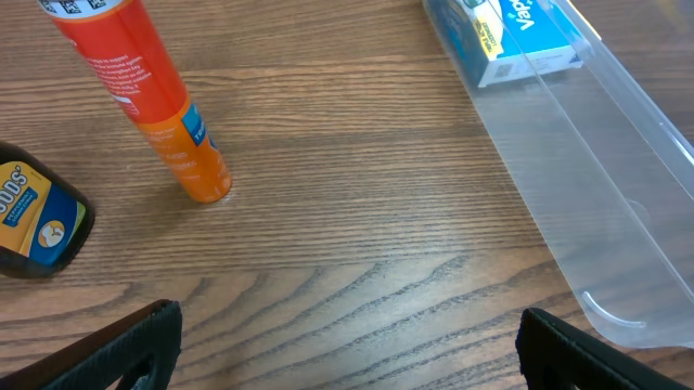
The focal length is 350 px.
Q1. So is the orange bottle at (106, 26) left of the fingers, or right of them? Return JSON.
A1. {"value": "left"}

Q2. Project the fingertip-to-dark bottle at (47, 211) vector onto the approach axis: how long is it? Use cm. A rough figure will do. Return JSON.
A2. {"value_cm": 8}

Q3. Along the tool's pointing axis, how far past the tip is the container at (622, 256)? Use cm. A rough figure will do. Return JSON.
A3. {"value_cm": 9}

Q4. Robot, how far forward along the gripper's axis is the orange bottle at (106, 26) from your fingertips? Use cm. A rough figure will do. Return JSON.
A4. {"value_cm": 6}

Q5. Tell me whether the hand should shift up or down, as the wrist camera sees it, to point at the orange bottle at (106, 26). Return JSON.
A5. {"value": "up"}

